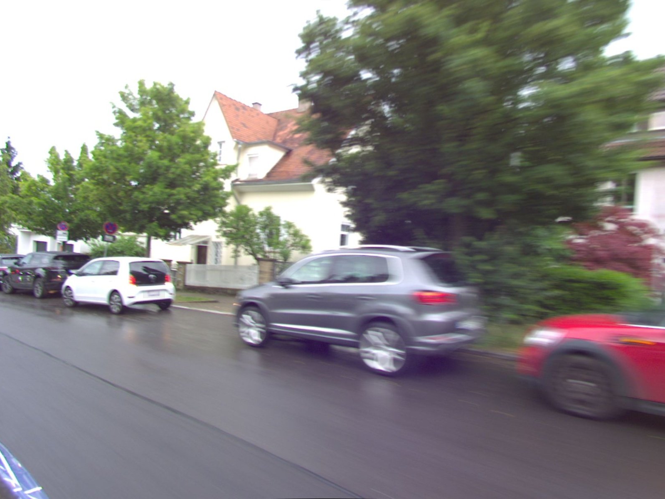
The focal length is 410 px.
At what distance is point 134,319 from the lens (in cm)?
1042

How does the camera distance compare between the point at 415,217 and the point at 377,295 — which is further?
the point at 415,217

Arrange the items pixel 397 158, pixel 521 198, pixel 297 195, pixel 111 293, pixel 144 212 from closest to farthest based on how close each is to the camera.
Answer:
pixel 521 198 < pixel 397 158 < pixel 111 293 < pixel 144 212 < pixel 297 195

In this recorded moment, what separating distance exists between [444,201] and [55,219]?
67.2 feet

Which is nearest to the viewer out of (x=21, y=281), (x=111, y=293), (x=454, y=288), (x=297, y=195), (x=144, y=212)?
(x=454, y=288)

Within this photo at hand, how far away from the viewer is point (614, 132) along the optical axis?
18.3 feet

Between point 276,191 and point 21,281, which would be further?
point 276,191

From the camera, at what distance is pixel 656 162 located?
23.5 ft

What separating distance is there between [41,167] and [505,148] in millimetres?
22125

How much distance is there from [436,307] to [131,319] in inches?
329

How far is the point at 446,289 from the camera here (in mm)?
5119

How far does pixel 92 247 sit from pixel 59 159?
685 cm

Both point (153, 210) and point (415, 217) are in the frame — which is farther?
point (153, 210)

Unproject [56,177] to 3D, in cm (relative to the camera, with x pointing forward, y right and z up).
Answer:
(2024, -1359, 343)

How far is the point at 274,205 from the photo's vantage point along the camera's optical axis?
2019cm

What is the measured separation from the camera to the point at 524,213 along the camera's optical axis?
7978 mm

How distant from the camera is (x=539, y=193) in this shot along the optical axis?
281 inches

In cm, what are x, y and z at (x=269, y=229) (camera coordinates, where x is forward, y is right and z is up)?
(1721, -260, 82)

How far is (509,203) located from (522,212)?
143cm

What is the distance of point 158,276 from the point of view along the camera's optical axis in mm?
11507

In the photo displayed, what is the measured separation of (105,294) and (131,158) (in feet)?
18.1

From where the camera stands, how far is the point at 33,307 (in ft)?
41.2

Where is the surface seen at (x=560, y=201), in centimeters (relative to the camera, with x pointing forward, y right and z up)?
(735, 401, 83)
